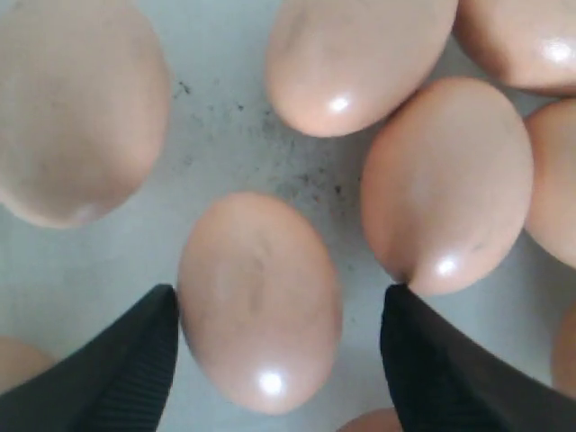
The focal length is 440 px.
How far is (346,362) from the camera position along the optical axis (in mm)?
150

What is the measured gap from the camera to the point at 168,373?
10.7 centimetres

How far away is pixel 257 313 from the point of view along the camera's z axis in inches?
3.95

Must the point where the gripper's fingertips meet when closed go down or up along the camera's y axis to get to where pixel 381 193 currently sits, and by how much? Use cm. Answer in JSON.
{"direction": "up", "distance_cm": 3.3}

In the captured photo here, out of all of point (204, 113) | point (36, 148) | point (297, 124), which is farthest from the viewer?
point (204, 113)

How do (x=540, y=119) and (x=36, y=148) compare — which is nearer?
(x=36, y=148)

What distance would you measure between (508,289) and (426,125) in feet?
0.270

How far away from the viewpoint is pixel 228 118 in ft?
0.456

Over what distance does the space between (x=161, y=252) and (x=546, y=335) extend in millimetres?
137

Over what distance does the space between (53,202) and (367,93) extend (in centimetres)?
7.5

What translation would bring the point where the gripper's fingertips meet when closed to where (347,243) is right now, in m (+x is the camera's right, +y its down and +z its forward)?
(0.021, -0.016, 0.027)

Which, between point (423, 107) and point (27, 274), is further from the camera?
point (27, 274)

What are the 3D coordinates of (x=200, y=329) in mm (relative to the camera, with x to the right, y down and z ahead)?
(-20, 31, 104)

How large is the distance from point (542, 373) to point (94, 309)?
155mm

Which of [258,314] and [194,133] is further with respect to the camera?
[194,133]

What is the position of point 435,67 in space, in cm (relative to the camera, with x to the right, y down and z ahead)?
(4.9, -4.3, 14.7)

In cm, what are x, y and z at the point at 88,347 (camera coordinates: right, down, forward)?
(-3.8, 2.9, 8.5)

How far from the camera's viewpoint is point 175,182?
0.453 ft

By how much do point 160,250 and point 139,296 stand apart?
0.016m

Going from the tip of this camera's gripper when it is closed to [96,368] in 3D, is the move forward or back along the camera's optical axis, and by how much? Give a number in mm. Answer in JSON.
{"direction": "back", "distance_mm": 42}

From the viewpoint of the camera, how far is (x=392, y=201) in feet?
0.361

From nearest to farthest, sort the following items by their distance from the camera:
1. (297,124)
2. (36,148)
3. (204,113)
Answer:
1. (36,148)
2. (297,124)
3. (204,113)

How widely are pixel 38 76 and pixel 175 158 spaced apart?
0.051 m

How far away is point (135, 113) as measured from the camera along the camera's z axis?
0.099m

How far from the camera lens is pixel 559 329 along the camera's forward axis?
14.6 cm

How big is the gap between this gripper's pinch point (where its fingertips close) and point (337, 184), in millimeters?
47

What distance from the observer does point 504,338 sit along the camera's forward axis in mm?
158
